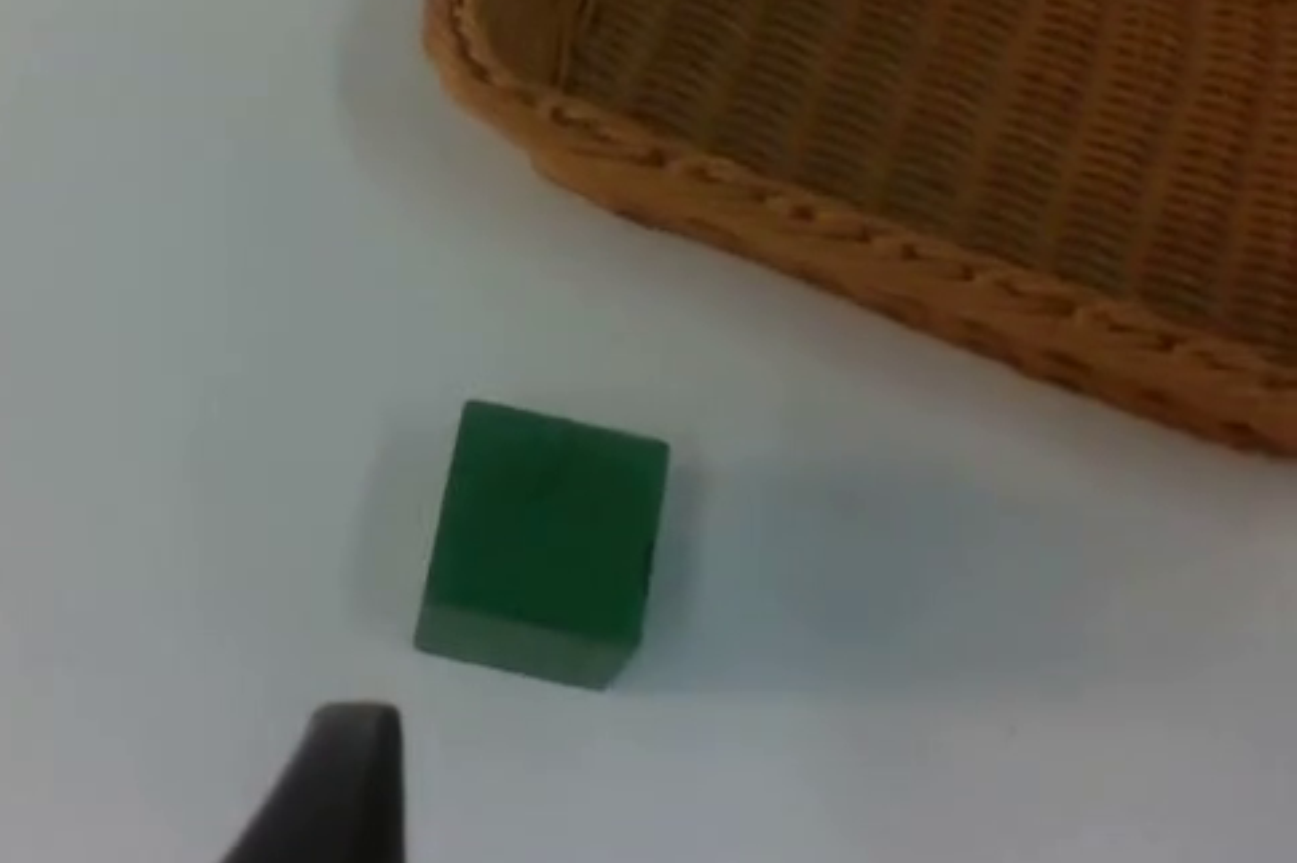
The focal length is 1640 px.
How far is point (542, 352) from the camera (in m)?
0.431
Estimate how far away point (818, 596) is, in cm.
40.9
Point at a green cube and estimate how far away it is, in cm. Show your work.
Location: (550, 521)
Opposite edges: (521, 671), (573, 422)
Span in pixels = sqrt((573 - 521)**2 + (671 - 422)**2) = 254 px
Physical span ~ 6.0 cm
Distance from the camera = focal length * physical span / span in pixels = 1640 * 6.0 / 254 = 38.7 cm
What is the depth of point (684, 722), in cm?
39.4
